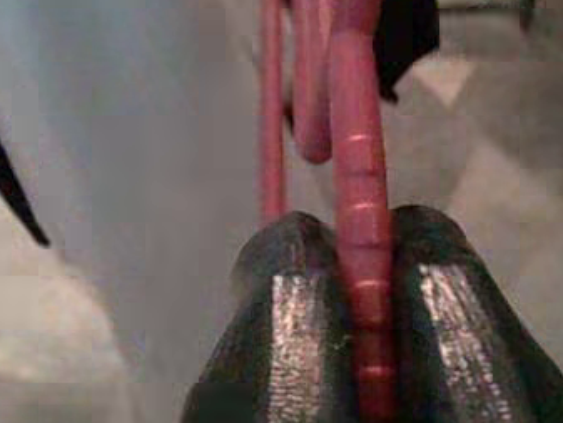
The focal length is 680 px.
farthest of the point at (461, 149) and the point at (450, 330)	The point at (461, 149)
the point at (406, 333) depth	2.7 inches
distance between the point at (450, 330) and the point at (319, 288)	0.5 inches
